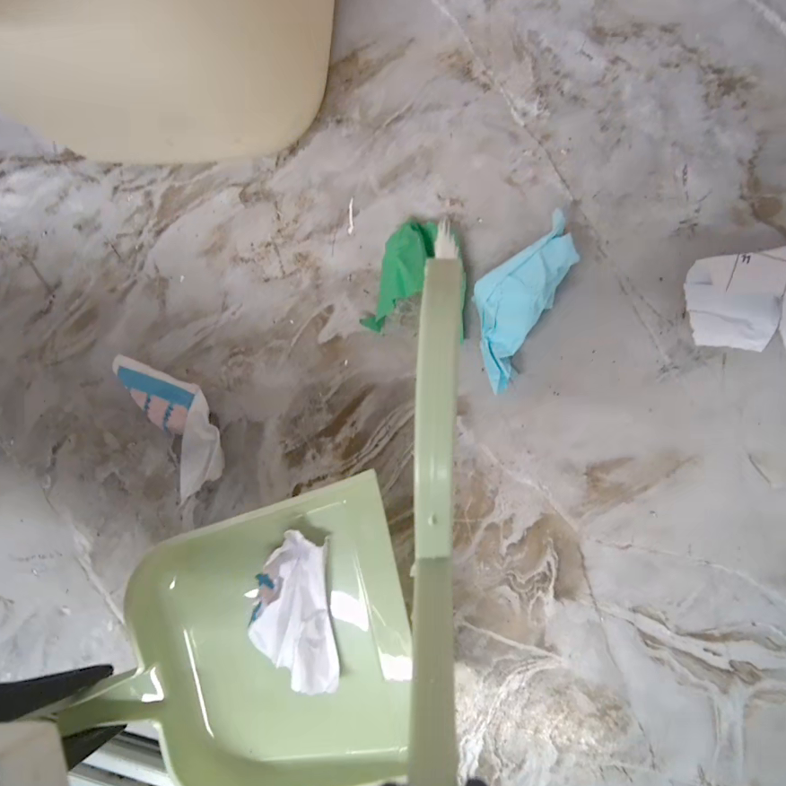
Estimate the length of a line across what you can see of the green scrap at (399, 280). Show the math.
Actual size ≈ 5.3 cm
Edge pixels: (388, 319), (418, 220)
Size in pixels = √((418 - 388)² + (319 - 220)²) = 103 px
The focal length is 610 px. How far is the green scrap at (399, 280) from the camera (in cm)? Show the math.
Distance = focal length · actual size / size in pixels = 610 · 5.3 / 103 = 31.4 cm
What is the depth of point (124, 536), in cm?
37.8
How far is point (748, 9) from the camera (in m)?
0.298
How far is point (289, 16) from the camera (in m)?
0.283
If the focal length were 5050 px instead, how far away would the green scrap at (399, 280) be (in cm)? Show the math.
Distance = focal length · actual size / size in pixels = 5050 · 5.3 / 103 = 259.9 cm
